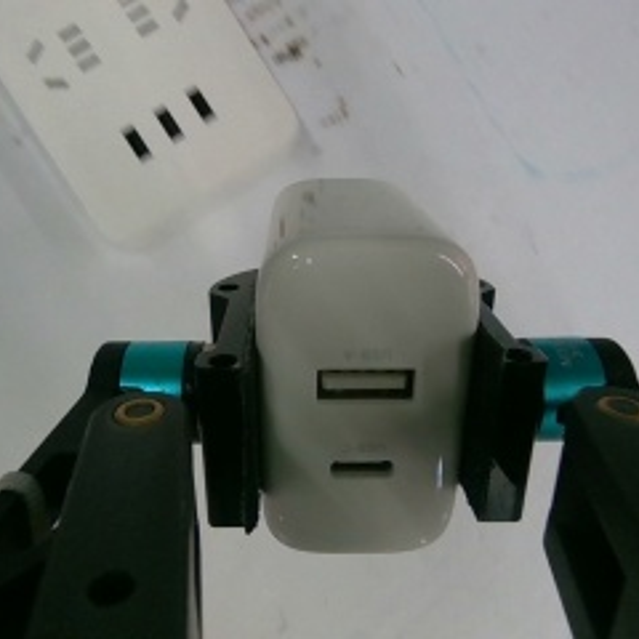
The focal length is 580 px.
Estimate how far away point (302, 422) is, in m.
0.091
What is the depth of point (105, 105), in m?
0.213
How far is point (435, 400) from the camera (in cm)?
9.0
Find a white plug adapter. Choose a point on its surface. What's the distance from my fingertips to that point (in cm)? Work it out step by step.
Where the fingertips would meet: at (334, 363), depth ~ 11.2 cm
White plug adapter: at (366, 296), depth ~ 8.5 cm
Forward = object depth - fingertip depth = 8.5 - 11.2 = -2.7 cm
Right of the fingertips ~ 0.2 cm
Down from the fingertips ~ -1.2 cm
Straight-line distance = sqrt(forward**2 + right**2 + down**2) = sqrt((-2.7)**2 + 0.2**2 + (-1.2)**2) = 3.0 cm
